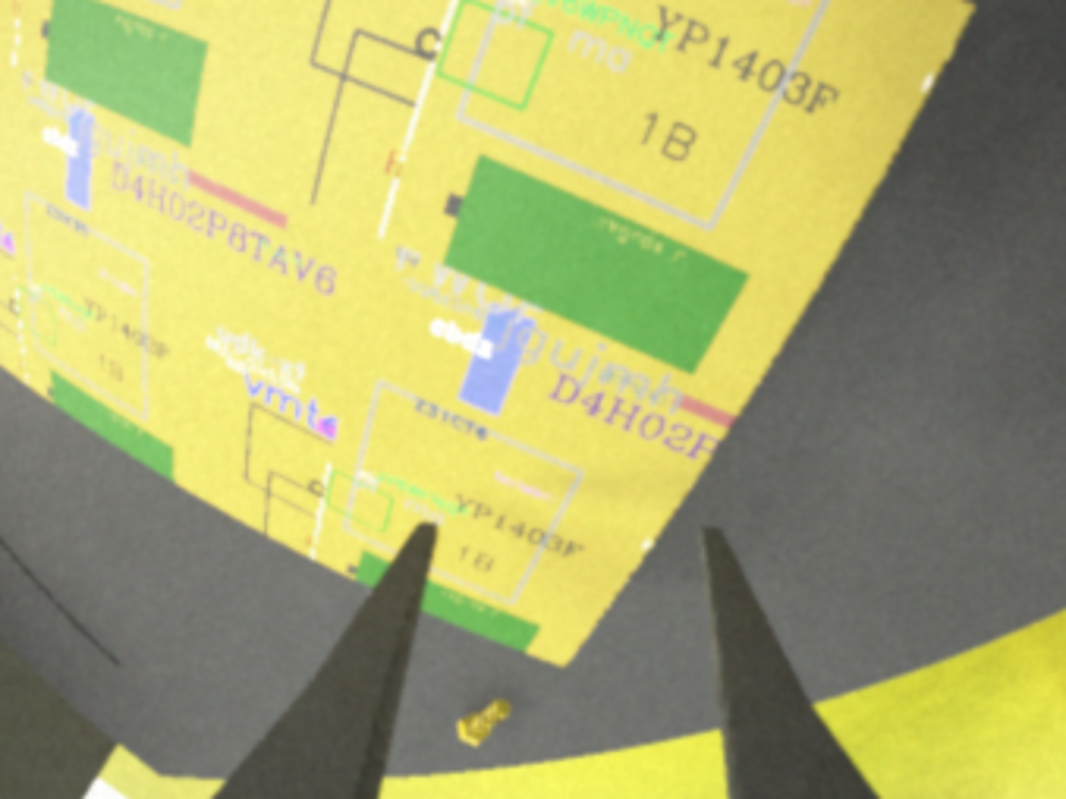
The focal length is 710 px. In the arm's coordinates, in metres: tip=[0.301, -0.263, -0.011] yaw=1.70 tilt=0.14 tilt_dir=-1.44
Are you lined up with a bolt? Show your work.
Bolt: at (479, 728)
Where the gripper would land: (578, 494)
Gap right in the image ≈ -0.055 m
Gap up in the image ≈ -0.172 m
Image right, in the arm's axes = (cos(yaw), sin(yaw)) = (cos(1.70), sin(1.70)) = (-0.129, 0.992)
Image up, in the arm's axes = (-sin(yaw), cos(yaw)) = (-0.992, -0.129)
Move = gap right · image right + gap up · image up = -0.055 · (-0.129, 0.992) + (-0.172) · (-0.992, -0.129) = (0.178, -0.032) m
Goal = tip + move = (0.301, -0.263) + (0.178, -0.032) = (0.479, -0.295) m
Distance to move = √(0.178² + (-0.032)²) = 0.181 m
Lined up (within 0.02 m)? 0.181 ≥ 0.02, so no
